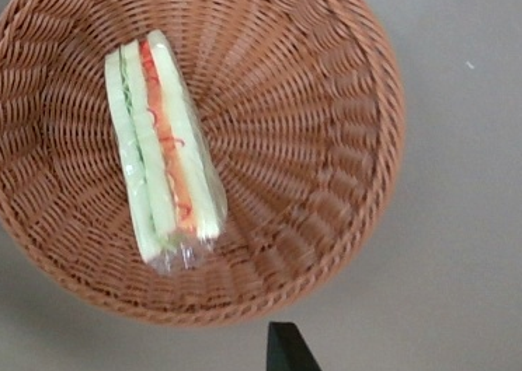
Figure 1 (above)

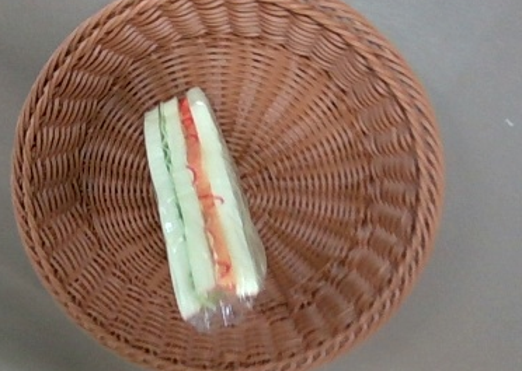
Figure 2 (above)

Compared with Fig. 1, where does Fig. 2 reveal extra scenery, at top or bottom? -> top
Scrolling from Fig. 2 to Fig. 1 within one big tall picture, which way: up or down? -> down
